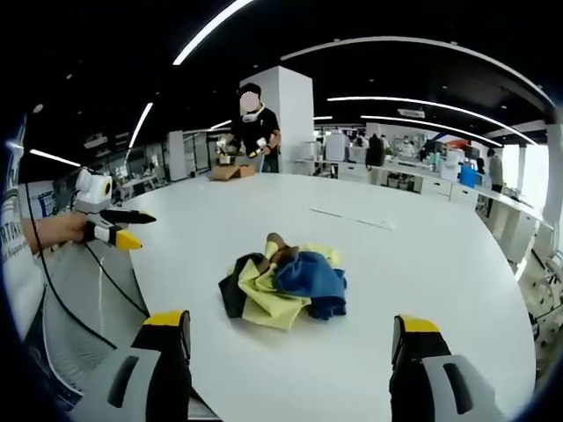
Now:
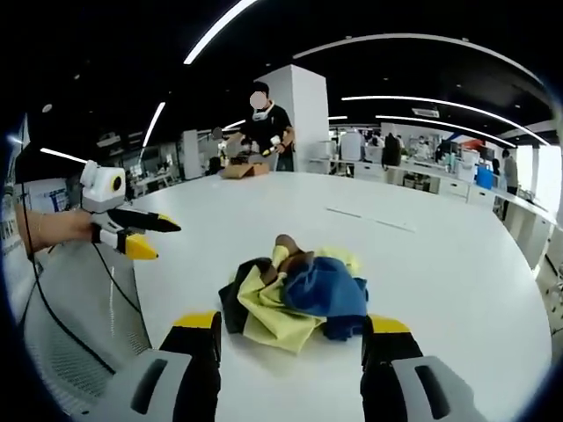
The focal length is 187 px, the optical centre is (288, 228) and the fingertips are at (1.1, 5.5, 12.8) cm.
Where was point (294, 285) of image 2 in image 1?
[283, 273]
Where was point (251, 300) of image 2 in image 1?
[249, 286]
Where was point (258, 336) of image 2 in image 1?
[255, 316]
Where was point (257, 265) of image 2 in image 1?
[252, 259]
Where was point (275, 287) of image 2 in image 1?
[268, 275]
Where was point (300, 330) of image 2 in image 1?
[289, 309]
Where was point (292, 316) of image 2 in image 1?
[283, 298]
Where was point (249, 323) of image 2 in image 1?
[247, 305]
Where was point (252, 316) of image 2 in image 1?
[251, 299]
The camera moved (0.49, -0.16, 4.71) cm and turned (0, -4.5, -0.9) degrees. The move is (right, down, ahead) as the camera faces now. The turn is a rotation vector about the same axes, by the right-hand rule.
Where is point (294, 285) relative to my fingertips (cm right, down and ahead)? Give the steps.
Match in image 1: (283, 273)
Lens distortion: too large to triangulate
Estimated depth ≈ 18.7 cm
Right of the camera ≈ 0.6 cm
Down from the camera ≈ 5.9 cm
From the fingertips = (right, down, depth) - fingertips = (0.6, 5.9, 18.7) - (1.1, 5.5, 12.8) = (-0.5, 0.4, 5.9) cm
Is that point where the fingertips would close? no
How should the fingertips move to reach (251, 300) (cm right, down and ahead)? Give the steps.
Match in image 1: (249, 286)
Lens distortion: too large to triangulate
Estimated depth ≈ 18.2 cm
Right of the camera ≈ -3.9 cm
Down from the camera ≈ 7.5 cm
From the fingertips = (right, down, depth) - fingertips = (-3.9, 7.5, 18.2) - (1.1, 5.5, 12.8) = (-5.0, 2.0, 5.4) cm
Is that point where the fingertips would close? no
